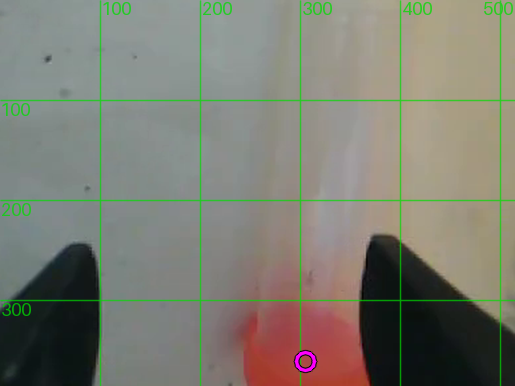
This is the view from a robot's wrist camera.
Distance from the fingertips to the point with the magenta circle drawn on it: six centimetres.
